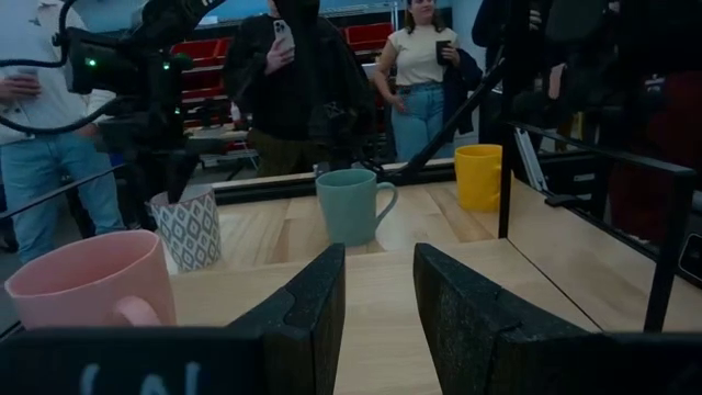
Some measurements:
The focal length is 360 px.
What's the left-right and up-down distance between where the gripper is pointing and the pink mug at [95, 284] in mm? 168 mm to the left, 66 mm down
How far to the side of the end effector does the teal green mug at [349, 187] lie in mm? 18 mm to the left
How far to the side of the end effector does the patterned mug at [189, 217] lie in mm? 227 mm to the left
How far ahead of the fingertips, in the direction they point, is the patterned mug at [189, 217] in mm? about 331 mm
